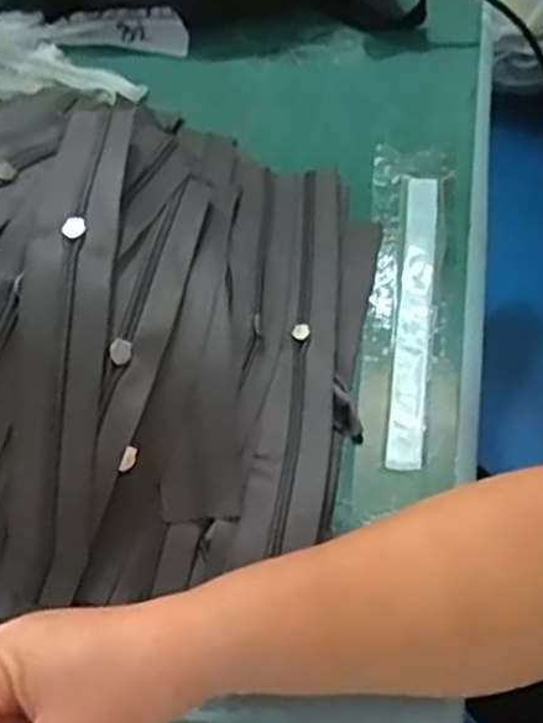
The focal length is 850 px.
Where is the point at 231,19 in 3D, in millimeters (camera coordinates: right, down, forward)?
(-30, -268, 674)

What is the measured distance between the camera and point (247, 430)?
44.4cm

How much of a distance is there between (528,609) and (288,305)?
22.5 centimetres

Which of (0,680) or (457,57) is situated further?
(457,57)

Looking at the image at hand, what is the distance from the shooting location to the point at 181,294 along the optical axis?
0.432 m

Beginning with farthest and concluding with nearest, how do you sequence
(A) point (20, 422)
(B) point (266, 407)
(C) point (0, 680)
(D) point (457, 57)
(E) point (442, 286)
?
1. (D) point (457, 57)
2. (E) point (442, 286)
3. (B) point (266, 407)
4. (A) point (20, 422)
5. (C) point (0, 680)

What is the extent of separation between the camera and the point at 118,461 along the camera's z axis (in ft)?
1.333

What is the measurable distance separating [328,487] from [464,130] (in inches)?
11.46

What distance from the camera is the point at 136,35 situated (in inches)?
26.40

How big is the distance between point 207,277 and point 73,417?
10.9 cm

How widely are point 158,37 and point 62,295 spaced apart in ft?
1.144

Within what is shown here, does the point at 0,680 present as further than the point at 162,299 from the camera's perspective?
No

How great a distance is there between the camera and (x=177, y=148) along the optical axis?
539 millimetres

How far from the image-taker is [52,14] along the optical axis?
0.681m

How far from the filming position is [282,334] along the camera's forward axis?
48.6cm

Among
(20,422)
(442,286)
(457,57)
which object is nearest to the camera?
(20,422)

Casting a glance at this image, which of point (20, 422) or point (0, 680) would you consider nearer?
point (0, 680)

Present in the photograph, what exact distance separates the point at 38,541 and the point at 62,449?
49mm

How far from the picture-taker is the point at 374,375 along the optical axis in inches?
18.83

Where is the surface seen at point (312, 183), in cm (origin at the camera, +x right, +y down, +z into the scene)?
(2.8, -11.9, 57.0)

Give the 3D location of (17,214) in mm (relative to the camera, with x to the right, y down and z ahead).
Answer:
(-122, -71, 418)

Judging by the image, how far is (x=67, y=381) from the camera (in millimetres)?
396

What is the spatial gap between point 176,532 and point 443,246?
248 millimetres
